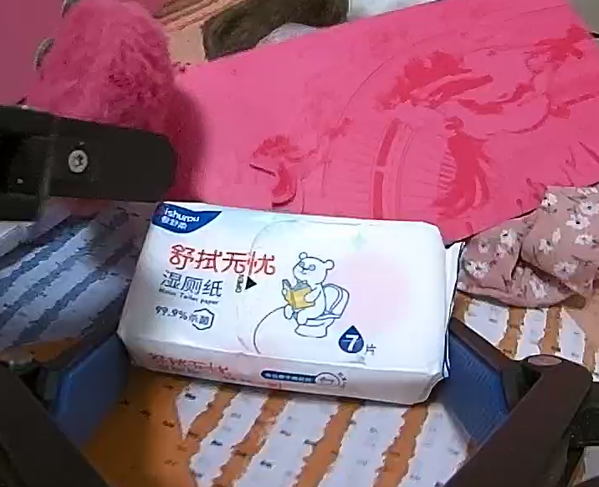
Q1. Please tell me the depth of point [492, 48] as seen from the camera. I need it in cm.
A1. 21.2 cm

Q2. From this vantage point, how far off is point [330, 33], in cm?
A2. 21.1 cm

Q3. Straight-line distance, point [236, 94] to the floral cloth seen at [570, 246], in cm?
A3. 11.5 cm

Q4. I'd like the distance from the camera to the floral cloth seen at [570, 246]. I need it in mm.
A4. 171 mm

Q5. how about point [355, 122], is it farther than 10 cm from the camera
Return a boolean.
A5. true

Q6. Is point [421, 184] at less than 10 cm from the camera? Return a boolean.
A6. false

